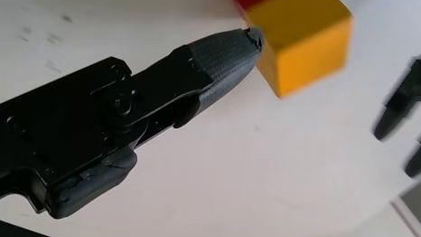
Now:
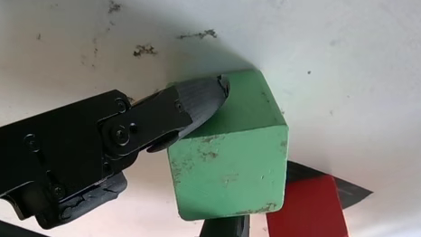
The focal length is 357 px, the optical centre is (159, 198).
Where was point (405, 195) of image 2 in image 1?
out of view
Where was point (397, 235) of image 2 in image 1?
[357, 10]
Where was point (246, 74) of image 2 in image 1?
out of view
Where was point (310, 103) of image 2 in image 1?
out of view
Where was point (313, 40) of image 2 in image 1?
out of view
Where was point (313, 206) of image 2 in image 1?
out of view
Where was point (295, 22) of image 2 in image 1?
out of view
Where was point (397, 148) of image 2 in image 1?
out of view
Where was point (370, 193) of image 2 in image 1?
out of view
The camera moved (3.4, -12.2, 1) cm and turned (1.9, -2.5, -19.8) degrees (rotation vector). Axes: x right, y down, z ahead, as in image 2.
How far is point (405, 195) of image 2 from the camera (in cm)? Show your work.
In image 1: out of view, so can't triangulate
Depth ~ 25.4 cm
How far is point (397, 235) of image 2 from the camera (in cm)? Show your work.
In image 1: (357, 10)
Lens distortion: small
Without the rotation = (357, 10) rotated by (-1.9, 2.5, 19.8) degrees = (426, 101)
Shift in y = 101 - 235 = -134 px
Pixels from centre = 101 - 198 = -97 px
Depth = (focal length * move down - pixels from centre * move ahead) / shift = (357 * (-12.2) - (-97) * 1) / (-134) = (-4355.4 - (-97)) / (-134) = -4258.4 / (-134) = 31.8 cm
